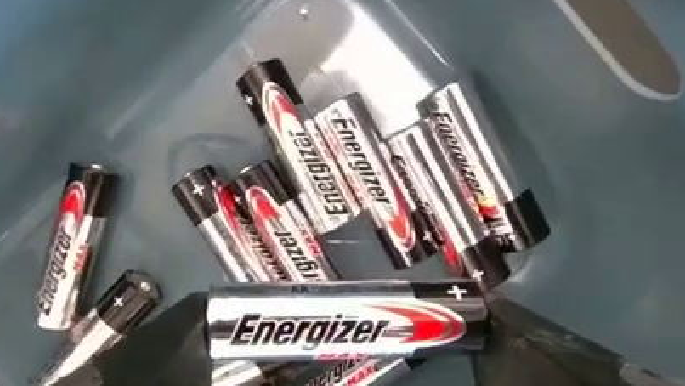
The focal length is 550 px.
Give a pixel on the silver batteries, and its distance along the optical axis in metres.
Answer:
(320, 186), 0.142 metres

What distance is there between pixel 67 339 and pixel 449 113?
0.403ft

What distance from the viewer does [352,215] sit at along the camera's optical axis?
144mm

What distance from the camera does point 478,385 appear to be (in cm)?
10.0

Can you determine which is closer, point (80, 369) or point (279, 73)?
point (80, 369)

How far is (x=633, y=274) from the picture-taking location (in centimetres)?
15.7

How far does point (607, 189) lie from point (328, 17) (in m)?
0.087

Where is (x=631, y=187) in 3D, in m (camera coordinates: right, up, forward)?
(0.076, 0.001, 0.156)

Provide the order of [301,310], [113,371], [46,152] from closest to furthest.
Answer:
[113,371], [301,310], [46,152]

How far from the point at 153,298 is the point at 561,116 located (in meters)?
0.120

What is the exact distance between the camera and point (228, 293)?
0.095 meters

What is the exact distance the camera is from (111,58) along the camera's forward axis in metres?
0.132

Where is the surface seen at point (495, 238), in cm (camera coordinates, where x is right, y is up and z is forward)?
(3.8, -1.2, 14.5)

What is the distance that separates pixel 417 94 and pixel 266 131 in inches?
1.60

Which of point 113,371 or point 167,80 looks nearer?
point 113,371

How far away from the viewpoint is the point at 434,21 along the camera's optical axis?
0.463ft

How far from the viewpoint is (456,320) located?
0.097 m

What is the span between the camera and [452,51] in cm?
14.5
